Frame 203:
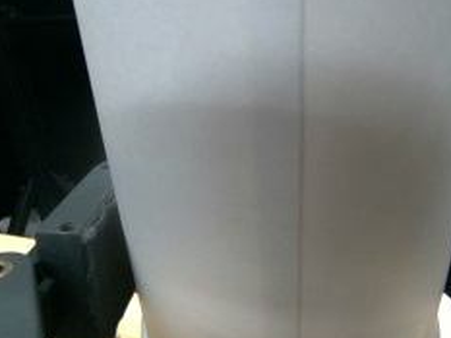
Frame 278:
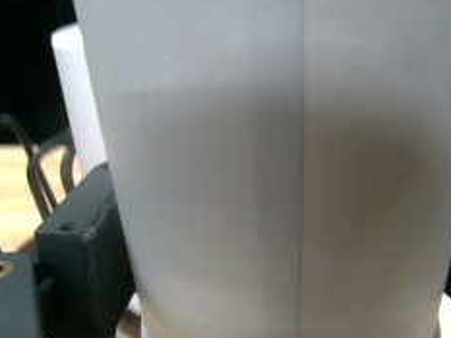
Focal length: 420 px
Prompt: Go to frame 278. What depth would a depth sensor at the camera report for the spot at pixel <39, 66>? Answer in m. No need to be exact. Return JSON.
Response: {"result_m": 1.36}

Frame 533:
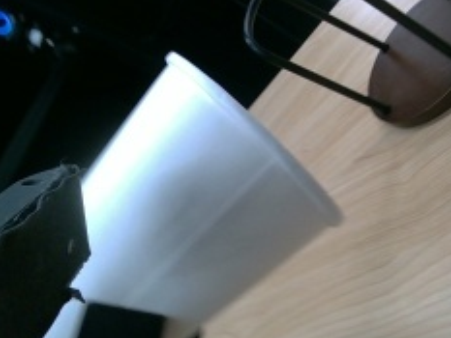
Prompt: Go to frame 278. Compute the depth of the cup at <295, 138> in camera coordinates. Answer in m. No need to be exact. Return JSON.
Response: {"result_m": 0.05}

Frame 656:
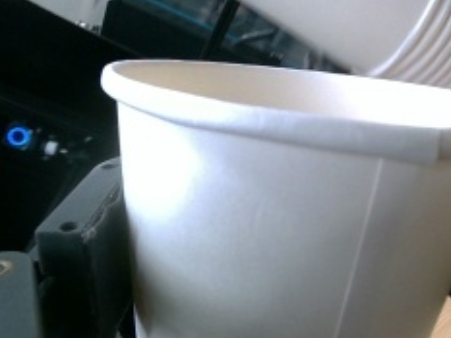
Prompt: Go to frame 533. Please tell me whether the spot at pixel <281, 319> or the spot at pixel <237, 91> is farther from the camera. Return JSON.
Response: {"result": "spot at pixel <237, 91>"}

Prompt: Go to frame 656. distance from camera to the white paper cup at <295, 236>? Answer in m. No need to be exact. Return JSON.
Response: {"result_m": 0.06}

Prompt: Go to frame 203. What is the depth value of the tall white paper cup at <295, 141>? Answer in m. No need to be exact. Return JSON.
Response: {"result_m": 0.05}

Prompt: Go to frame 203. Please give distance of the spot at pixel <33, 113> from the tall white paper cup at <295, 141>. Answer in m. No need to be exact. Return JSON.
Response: {"result_m": 1.44}

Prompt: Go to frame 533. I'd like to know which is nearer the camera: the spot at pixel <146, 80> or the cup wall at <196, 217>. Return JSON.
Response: {"result": "cup wall at <196, 217>"}

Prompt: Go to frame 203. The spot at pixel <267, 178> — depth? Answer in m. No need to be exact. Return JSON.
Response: {"result_m": 0.05}

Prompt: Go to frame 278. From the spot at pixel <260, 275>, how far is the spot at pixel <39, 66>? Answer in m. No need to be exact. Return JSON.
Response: {"result_m": 1.48}

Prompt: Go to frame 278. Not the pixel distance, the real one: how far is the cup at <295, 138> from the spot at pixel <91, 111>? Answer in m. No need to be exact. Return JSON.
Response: {"result_m": 0.20}

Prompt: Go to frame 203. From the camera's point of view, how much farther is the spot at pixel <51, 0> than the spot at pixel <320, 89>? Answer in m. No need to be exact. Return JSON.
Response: {"result_m": 1.10}

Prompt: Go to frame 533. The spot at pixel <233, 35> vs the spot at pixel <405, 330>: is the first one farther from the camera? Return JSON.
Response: {"result": true}

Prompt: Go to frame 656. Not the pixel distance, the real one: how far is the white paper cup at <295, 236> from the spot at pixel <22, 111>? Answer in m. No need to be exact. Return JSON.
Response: {"result_m": 1.50}

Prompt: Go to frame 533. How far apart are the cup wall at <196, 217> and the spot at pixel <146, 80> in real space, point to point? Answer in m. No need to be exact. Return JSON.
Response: {"result_m": 1.41}

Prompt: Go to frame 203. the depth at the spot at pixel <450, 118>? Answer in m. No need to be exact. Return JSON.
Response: {"result_m": 0.05}

